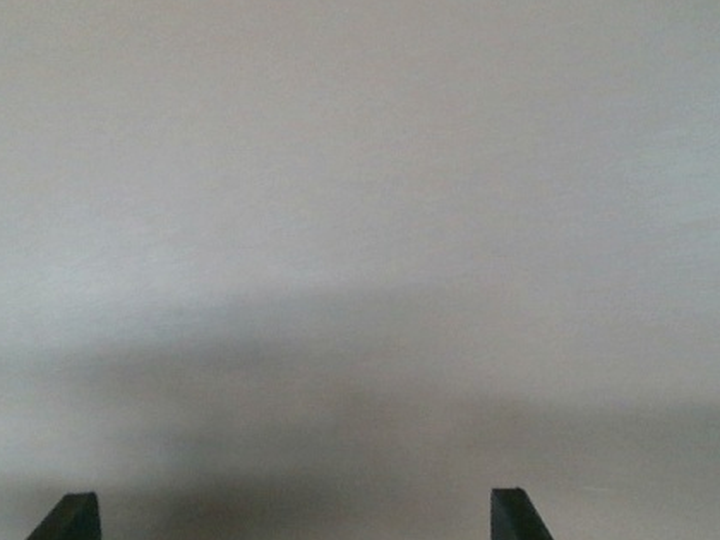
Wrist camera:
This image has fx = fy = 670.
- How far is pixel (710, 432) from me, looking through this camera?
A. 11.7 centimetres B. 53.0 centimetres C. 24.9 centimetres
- C.
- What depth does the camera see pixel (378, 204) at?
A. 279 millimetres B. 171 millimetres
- A.
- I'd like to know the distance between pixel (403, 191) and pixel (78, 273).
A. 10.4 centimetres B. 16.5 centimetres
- B.
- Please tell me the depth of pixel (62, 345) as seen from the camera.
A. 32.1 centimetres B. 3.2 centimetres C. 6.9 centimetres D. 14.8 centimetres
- A.
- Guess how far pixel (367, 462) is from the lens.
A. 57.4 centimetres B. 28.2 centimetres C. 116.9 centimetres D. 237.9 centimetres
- B.
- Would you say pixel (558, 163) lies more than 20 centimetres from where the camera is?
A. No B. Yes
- B.
